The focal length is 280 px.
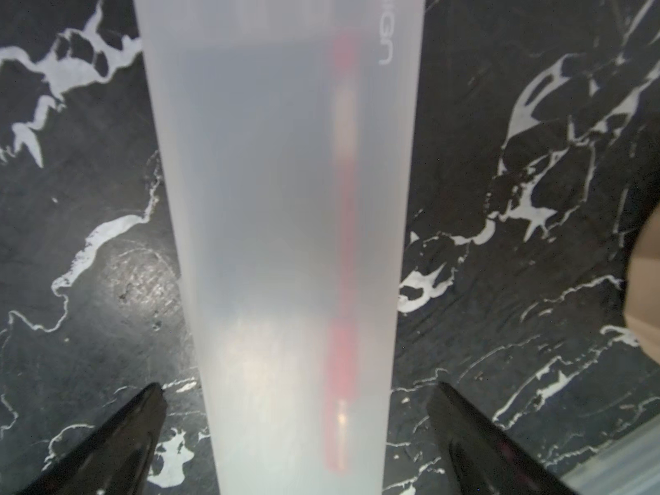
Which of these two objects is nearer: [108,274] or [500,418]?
[108,274]

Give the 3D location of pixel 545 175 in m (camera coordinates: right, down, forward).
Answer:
(0.078, -0.025, 0.111)

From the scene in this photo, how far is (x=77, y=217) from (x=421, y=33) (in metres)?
0.130

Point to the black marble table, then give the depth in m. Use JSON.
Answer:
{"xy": [40, 215], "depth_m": 0.087}

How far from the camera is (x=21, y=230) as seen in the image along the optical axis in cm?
8.8

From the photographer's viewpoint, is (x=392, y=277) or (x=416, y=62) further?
(x=392, y=277)

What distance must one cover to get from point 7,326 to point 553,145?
8.62 inches

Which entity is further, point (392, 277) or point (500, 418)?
point (500, 418)

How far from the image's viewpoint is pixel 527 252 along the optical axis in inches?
4.74

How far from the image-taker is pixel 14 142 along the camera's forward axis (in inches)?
3.12

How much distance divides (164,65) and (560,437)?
23.8cm

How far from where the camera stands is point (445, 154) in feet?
0.336

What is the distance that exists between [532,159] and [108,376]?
0.188 metres

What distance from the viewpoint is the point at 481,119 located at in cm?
10.0

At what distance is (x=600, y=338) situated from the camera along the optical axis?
0.141 metres

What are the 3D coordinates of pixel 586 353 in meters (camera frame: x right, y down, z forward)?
(0.117, 0.045, 0.143)

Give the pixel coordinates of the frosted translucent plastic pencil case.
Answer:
(288, 215)

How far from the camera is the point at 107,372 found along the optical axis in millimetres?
111

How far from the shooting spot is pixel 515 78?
0.098m
